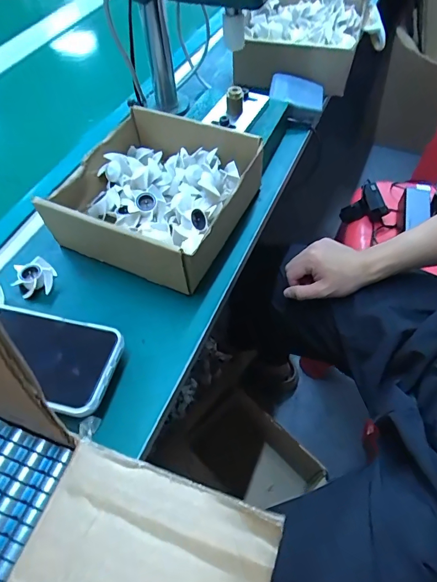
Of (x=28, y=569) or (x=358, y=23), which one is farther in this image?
(x=358, y=23)

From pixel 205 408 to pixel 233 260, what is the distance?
0.480 metres

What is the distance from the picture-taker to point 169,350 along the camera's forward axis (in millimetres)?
380

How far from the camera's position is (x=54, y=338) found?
0.356m

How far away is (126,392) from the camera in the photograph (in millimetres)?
355

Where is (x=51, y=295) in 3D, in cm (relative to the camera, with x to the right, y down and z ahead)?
(-18.5, 0.5, 42.5)

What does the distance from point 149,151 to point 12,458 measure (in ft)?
1.260

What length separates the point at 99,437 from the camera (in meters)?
0.326

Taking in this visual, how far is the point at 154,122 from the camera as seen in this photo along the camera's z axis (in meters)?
0.482

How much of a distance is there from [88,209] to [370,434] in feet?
2.929

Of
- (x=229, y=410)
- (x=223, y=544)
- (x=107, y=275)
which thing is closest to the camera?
(x=223, y=544)

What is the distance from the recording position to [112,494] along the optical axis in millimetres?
203

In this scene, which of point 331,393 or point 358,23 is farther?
point 331,393

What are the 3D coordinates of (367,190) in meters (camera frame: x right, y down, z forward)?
(0.309, -0.209, 0.795)

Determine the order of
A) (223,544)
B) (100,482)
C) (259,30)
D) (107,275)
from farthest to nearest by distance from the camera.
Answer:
(259,30)
(107,275)
(100,482)
(223,544)

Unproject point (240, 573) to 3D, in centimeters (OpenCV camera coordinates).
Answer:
(1.0, 13.1, 17.7)

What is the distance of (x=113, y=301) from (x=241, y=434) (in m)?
0.605

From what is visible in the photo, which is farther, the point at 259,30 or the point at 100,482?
the point at 259,30

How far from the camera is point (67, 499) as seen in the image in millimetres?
204

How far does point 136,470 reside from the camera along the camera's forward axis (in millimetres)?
209

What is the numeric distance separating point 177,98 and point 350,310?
394 millimetres

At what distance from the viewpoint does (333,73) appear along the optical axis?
587 mm

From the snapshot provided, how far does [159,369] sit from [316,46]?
21.43 inches
